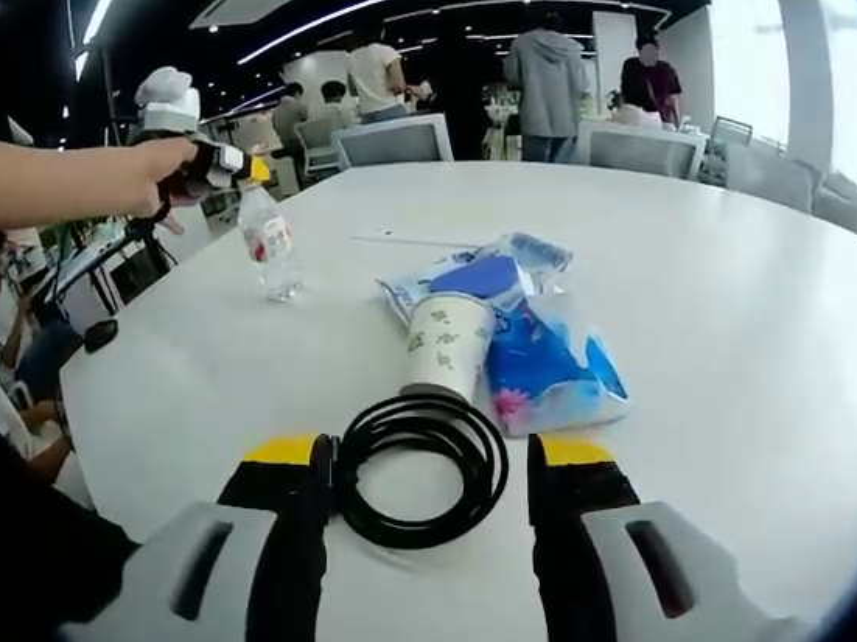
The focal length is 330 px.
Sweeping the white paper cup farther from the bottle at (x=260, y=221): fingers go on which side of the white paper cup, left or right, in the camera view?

left

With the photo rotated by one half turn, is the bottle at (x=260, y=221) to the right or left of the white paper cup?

right

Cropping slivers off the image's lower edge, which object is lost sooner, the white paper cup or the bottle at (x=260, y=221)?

the white paper cup

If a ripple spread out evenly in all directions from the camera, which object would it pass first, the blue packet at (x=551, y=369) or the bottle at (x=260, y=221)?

the blue packet

